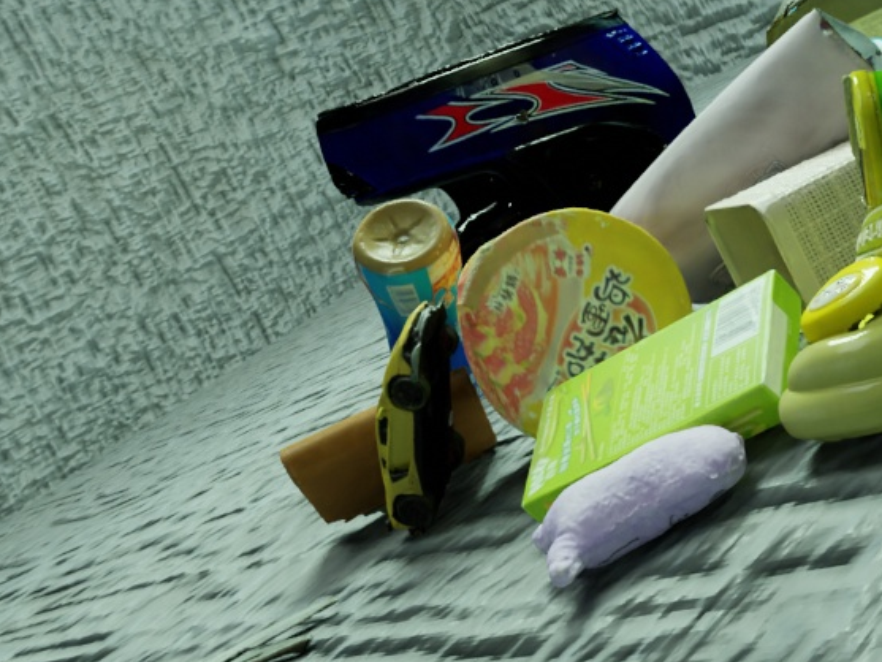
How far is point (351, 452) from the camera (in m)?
0.945
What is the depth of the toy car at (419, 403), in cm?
87.2
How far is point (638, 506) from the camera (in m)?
0.633
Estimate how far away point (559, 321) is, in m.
0.829
